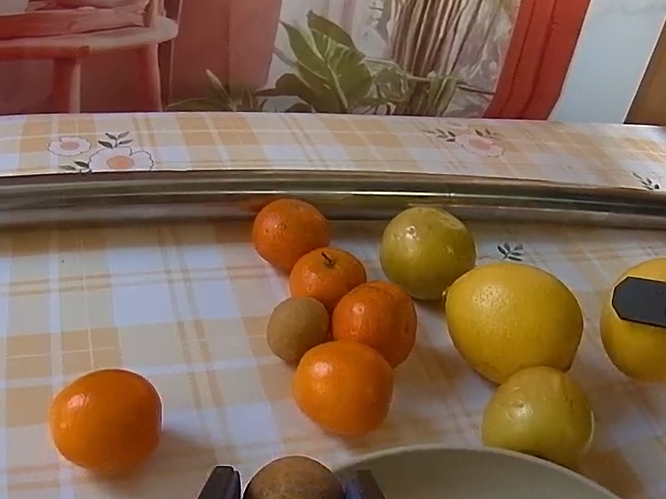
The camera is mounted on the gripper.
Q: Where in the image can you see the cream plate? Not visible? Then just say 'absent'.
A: (513, 481)
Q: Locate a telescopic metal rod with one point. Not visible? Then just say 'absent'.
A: (210, 195)
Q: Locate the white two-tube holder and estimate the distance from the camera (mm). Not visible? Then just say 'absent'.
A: absent
